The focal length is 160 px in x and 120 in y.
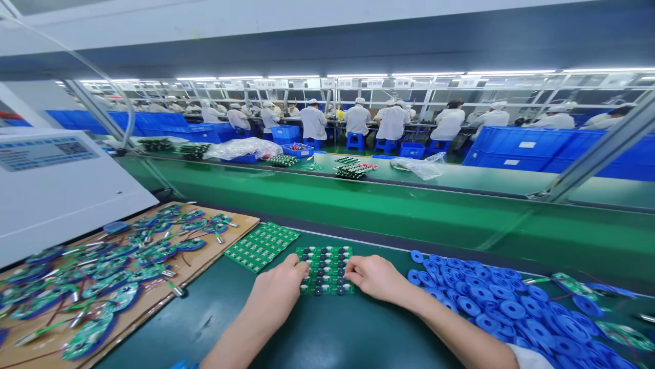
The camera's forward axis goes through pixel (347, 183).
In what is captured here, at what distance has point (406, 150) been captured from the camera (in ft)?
9.552

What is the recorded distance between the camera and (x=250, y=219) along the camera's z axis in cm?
41.0

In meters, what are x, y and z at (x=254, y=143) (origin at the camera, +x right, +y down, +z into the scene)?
(-0.479, -0.274, 0.816)

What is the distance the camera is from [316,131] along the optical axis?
10.992 ft

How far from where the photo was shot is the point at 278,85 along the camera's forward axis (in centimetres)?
344.1

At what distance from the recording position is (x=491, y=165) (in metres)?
1.737

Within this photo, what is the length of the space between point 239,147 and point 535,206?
130.5 centimetres

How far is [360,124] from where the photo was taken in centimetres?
310.4

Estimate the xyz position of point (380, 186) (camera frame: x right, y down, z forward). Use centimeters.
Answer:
(15.9, 1.7, 78.4)

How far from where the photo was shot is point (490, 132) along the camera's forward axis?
1.624 metres

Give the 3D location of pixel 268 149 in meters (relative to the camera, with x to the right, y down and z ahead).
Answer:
(-0.463, -0.262, 0.926)

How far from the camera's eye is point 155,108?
4.897 meters

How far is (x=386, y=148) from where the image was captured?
340.8cm
